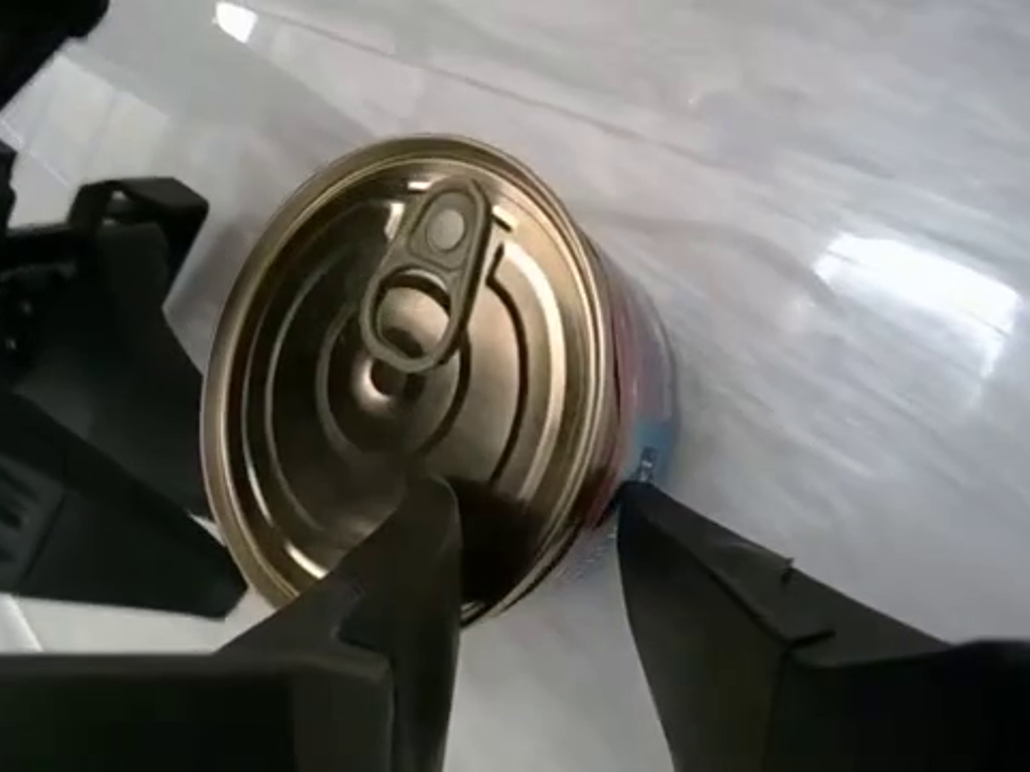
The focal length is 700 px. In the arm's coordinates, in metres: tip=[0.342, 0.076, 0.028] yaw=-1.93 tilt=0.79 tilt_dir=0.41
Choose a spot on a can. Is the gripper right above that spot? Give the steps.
Can: pixel (413, 365)
Going straight down, the gripper lands at: (544, 508)
Offset right in the image ≈ -0.016 m
Offset up in the image ≈ 0.023 m
Image right, in the arm's axes = (cos(yaw), sin(yaw)) = (cos(-1.93), sin(-1.93)) = (-0.352, -0.936)
Image up, in the arm's axes = (-sin(yaw), cos(yaw)) = (0.936, -0.352)
Move = offset right * image right + offset up * image up = -0.016 * (-0.352, -0.936) + 0.023 * (0.936, -0.352) = (0.027, 0.007) m
Goal = tip + move = (0.342, 0.076) + (0.027, 0.007) = (0.369, 0.083) m
Length of the move = sqrt(0.027^2 + 0.007^2) = 0.028 m
Lined up (within 0.02 m)? 0.028 >= 0.02, so no
